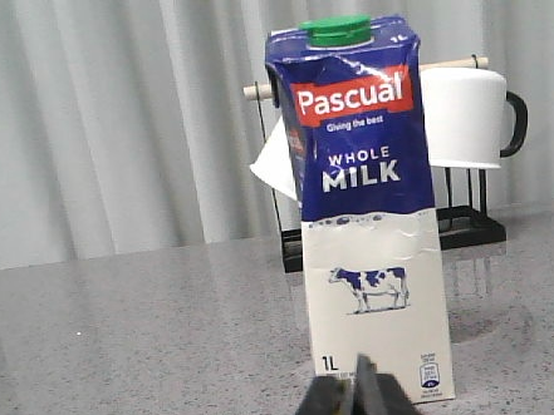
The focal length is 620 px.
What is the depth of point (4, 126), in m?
0.729
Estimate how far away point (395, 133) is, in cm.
28.7
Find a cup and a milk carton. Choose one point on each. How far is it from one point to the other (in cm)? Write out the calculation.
Cup: pixel (464, 99), depth ≈ 55.6 cm
Milk carton: pixel (343, 74), depth ≈ 28.4 cm
Gap across the image ≈ 12.3 cm
Depth gap = 55.6 − 28.4 = 27.2 cm
Distance = √(gap across the image² + depth gap²) = √(12.3² + 27.2²) = 29.9 cm
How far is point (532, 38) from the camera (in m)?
0.743
